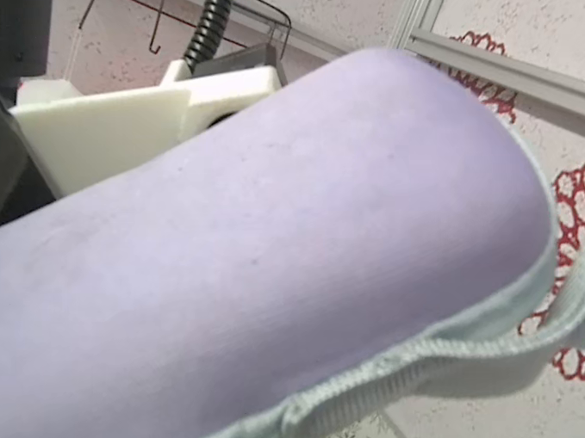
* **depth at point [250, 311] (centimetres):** 8.5
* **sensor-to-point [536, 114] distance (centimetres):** 64.8
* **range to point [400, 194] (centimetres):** 9.5
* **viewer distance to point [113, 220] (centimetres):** 10.7
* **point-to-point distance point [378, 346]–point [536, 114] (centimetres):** 63.4
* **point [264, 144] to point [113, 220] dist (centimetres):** 3.1
